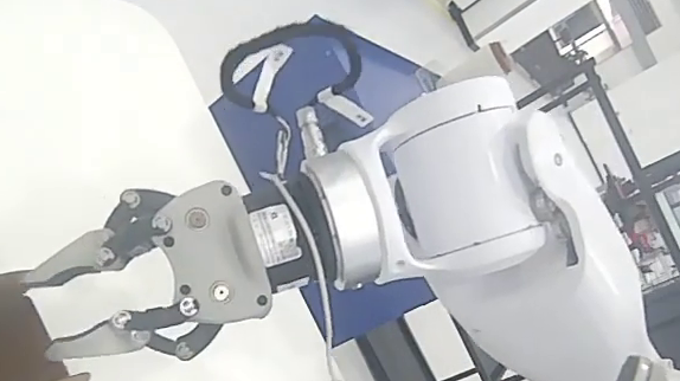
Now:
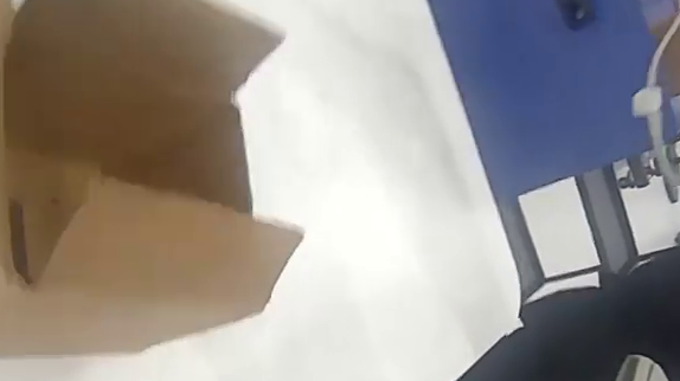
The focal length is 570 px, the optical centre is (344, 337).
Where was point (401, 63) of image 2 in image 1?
hidden
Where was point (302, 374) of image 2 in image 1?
out of view
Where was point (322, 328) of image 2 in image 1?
out of view
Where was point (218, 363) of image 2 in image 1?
out of view
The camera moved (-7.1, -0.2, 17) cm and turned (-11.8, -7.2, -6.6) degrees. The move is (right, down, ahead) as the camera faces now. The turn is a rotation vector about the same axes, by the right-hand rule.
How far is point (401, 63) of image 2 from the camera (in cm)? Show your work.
In image 1: hidden, so can't triangulate
Depth ≈ 46.3 cm
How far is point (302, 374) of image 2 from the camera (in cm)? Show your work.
In image 1: out of view, so can't triangulate
Depth ≈ 31.8 cm
